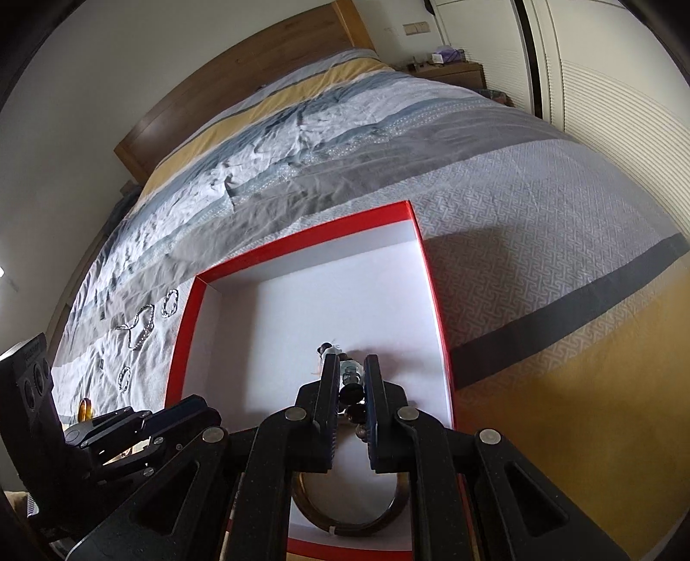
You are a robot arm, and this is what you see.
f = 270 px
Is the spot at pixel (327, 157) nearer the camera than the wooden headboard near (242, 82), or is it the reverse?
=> spot at pixel (327, 157)
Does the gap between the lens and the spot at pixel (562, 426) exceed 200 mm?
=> no
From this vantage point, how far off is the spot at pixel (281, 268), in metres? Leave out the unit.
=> 0.219
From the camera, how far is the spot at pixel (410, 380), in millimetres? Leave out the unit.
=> 145
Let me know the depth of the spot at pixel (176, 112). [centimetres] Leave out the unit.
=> 111.7
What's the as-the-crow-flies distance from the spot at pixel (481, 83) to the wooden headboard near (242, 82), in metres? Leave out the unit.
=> 1.373
